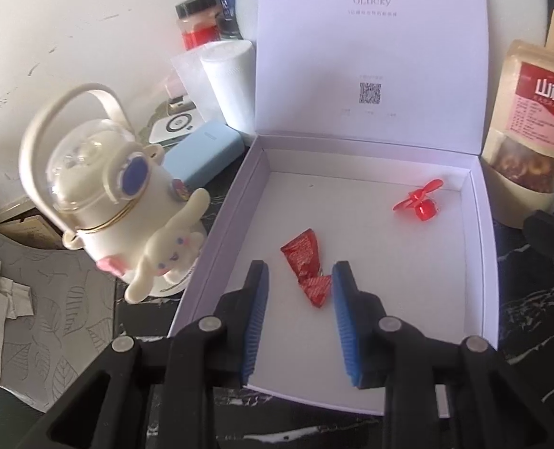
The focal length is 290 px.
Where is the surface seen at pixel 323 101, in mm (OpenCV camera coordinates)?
(40, -109, 240)

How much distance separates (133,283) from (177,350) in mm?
132

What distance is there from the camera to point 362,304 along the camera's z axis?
0.298ft

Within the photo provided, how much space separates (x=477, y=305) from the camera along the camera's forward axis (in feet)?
0.578

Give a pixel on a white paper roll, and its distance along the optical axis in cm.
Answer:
[229,84], 27.0 cm

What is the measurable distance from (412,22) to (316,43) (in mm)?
88

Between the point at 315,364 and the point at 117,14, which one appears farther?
the point at 117,14

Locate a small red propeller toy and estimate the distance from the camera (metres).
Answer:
[420,204], 0.240 metres

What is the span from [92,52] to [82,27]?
1.99 inches

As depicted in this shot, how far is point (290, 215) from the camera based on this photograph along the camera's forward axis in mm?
281

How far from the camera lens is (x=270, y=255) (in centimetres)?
26.2

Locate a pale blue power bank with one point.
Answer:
(203, 162)

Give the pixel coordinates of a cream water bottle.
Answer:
(115, 193)

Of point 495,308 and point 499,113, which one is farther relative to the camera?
point 499,113

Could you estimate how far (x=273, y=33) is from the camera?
0.742ft

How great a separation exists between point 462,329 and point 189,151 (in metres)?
0.333

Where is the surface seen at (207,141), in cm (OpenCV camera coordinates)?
(-8.4, -9.7, 33.0)

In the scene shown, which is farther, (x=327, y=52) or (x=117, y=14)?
(x=117, y=14)

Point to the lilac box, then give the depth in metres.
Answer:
(485,244), 0.181 metres

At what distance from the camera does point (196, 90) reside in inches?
12.52

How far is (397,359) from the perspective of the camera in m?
0.065

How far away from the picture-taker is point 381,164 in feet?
0.850

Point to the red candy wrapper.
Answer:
[305,264]
